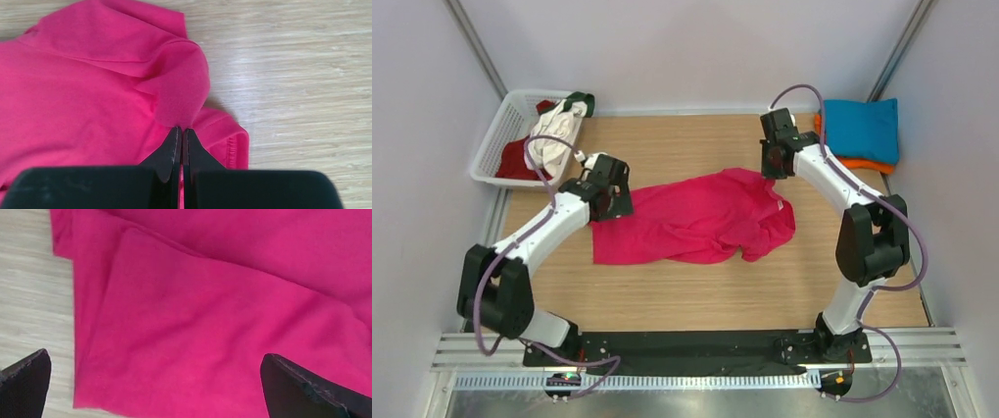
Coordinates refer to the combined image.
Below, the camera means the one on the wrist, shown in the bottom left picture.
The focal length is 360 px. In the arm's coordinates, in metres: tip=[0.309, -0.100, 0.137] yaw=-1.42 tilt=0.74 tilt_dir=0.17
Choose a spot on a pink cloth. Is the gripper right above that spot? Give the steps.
Pink cloth: at (238, 263)
Spot straight below the gripper: (162, 321)
Offset right in the image ≈ 0.055 m
Offset up in the image ≈ 0.043 m
Image right, in the arm's axes = (cos(yaw), sin(yaw)) = (cos(-1.42), sin(-1.42)) = (0.150, -0.989)
Image up, in the arm's axes = (-sin(yaw), cos(yaw)) = (0.989, 0.150)
Move = offset right × image right + offset up × image up = 0.055 × (0.150, -0.989) + 0.043 × (0.989, 0.150) = (0.051, -0.048) m
Goal = tip + move = (0.309, -0.100) + (0.051, -0.048) = (0.360, -0.148) m
Length of the move = √(0.051² + (-0.048)²) = 0.070 m
Lined up (within 0.02 m)? 0.070 ≥ 0.02, so no
